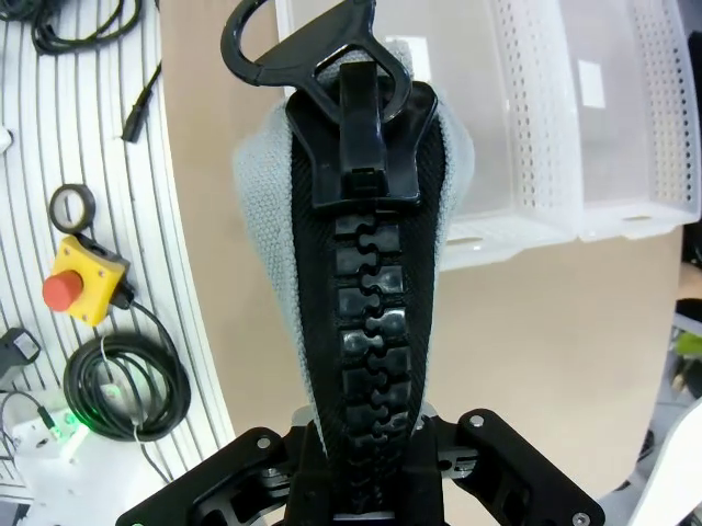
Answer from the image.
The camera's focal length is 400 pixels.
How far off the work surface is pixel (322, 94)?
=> 230 millimetres
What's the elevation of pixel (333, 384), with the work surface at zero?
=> 246 millimetres
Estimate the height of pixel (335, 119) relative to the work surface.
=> 234 millimetres
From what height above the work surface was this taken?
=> 315 millimetres
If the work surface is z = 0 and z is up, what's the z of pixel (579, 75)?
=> 0 millimetres
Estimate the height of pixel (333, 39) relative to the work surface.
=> 225 millimetres
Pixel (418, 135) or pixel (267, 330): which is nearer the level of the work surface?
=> pixel (267, 330)
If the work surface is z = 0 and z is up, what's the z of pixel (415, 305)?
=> 245 millimetres
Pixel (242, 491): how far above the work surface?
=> 237 millimetres
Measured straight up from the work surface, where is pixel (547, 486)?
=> 262 millimetres
